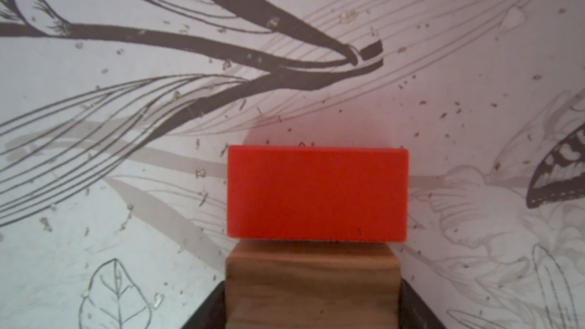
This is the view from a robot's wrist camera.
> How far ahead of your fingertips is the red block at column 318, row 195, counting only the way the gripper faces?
About 0.6 cm along the axis.
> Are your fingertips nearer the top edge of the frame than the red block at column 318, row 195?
No.
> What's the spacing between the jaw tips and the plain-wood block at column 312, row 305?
It's 1.4 cm.
